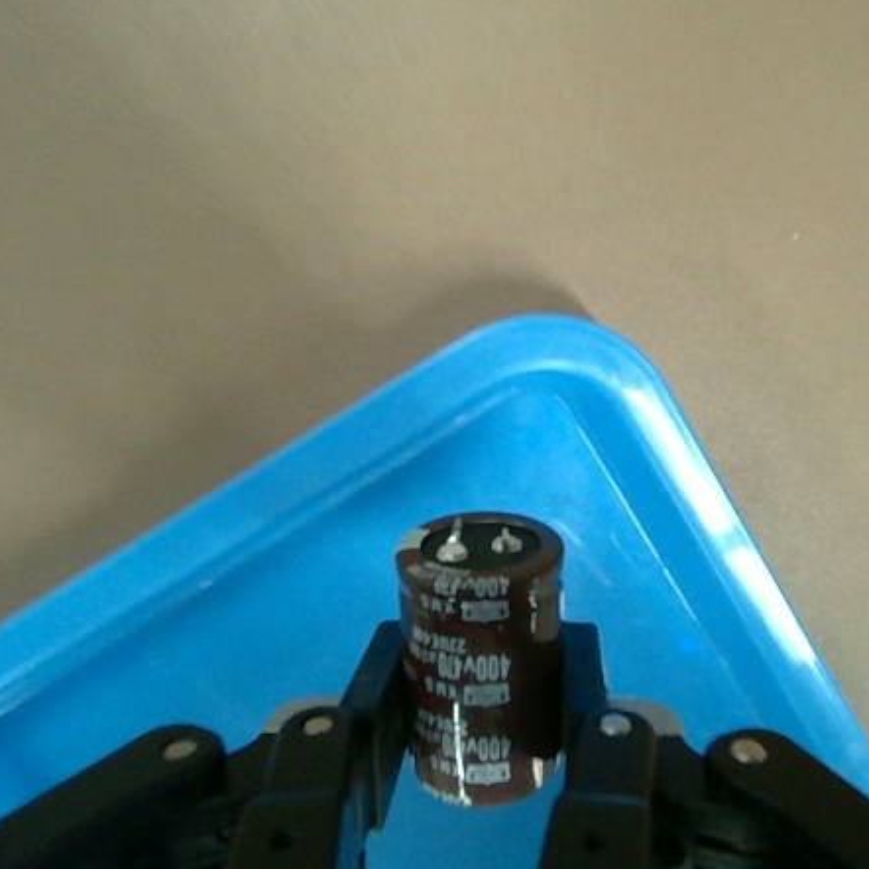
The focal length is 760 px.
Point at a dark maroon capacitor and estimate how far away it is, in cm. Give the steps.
Location: (480, 573)
Edge pixels: (479, 514), (479, 805)
Size in the image = 805 - 514 = 291 px
Real size ≈ 5.1 cm
Distance = focal length · real size / size in the image = 760 · 5.1 / 291 = 13.3 cm
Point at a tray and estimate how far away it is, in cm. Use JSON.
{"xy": [240, 608], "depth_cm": 22.1}
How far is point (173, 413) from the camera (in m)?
0.21
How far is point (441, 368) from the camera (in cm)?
18.4
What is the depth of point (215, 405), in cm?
21.1
